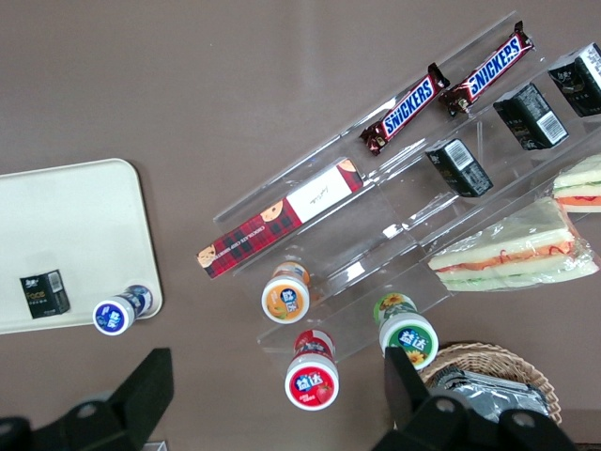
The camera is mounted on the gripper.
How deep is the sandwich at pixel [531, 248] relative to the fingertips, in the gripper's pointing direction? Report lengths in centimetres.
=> About 17.7 cm
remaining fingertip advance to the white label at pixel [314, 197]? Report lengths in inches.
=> About 12.1 in
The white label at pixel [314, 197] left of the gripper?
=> No
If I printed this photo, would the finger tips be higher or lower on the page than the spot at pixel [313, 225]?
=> Lower
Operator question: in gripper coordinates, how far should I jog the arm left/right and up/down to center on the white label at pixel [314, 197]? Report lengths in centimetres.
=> Right by 2.0 cm and up by 5.0 cm
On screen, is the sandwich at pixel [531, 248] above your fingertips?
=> Yes
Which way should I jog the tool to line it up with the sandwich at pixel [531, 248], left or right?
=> Right
